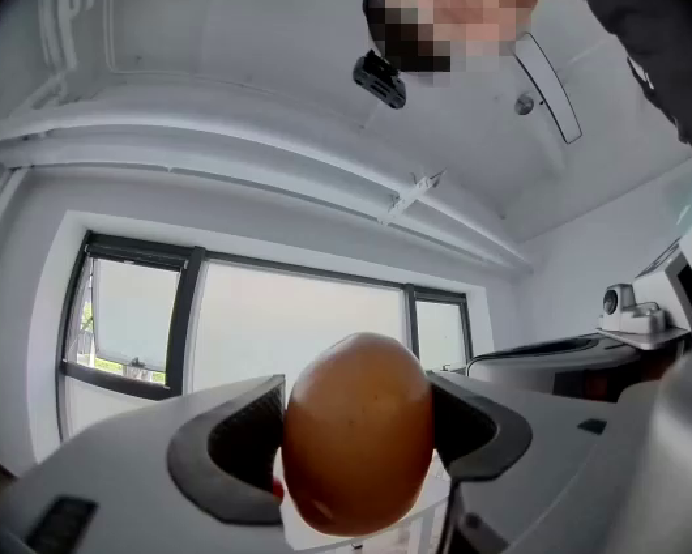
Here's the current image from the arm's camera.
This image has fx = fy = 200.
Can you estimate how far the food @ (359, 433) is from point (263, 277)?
1.365m
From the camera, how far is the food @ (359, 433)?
0.067m
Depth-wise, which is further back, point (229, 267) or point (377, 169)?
point (229, 267)
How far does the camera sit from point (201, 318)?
1.062m
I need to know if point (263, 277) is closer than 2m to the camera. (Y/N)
Y
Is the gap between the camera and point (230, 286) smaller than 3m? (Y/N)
Y
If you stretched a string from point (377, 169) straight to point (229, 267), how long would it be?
1.090m
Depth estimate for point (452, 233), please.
1.316m
